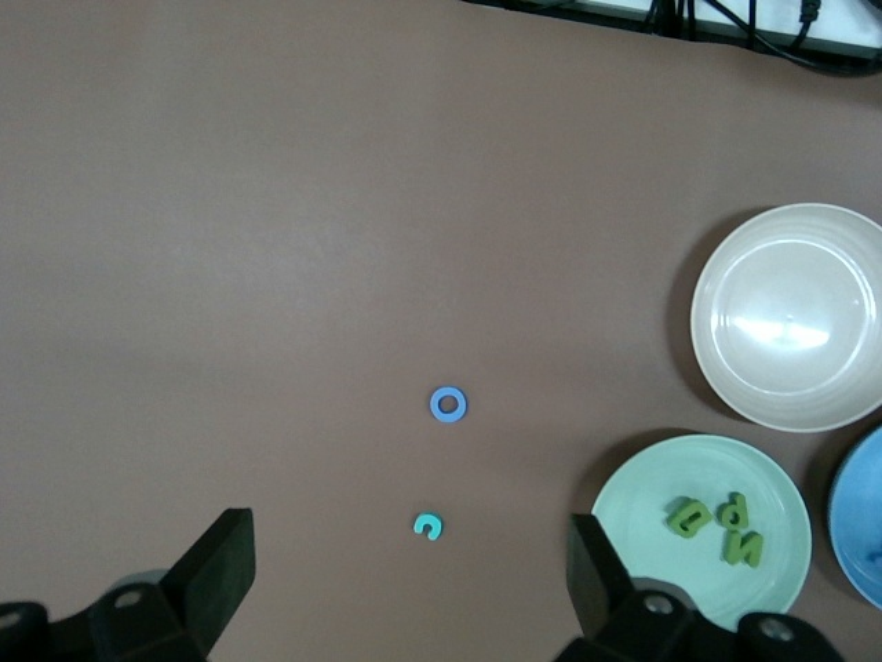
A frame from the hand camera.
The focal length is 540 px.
**side-to-side offset of the green plate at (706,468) from fingertips
Measure in centimetres.**
right 24.7 cm

**What's the remaining forward stroke to the green plate? Measure in centimetres.**
~31.2 cm

